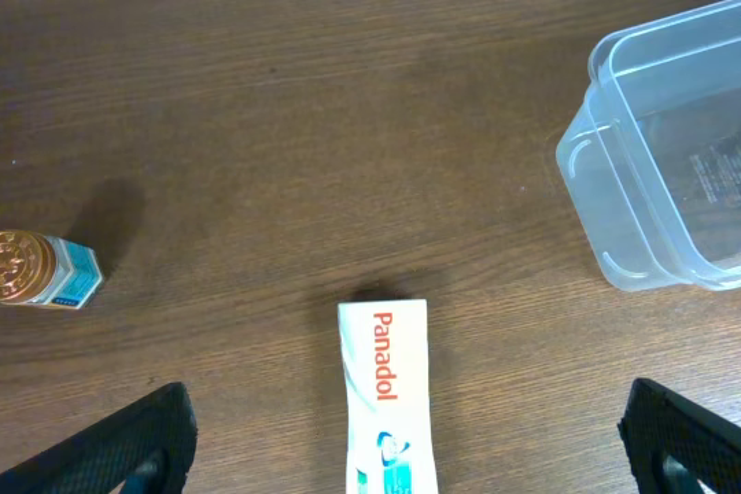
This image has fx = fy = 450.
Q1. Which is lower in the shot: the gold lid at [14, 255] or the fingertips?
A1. the fingertips

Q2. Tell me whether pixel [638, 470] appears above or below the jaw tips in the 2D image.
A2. below

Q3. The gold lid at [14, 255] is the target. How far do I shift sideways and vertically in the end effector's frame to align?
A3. left 21 centimeters, down 3 centimeters

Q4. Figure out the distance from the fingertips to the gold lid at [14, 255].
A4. 25 centimeters

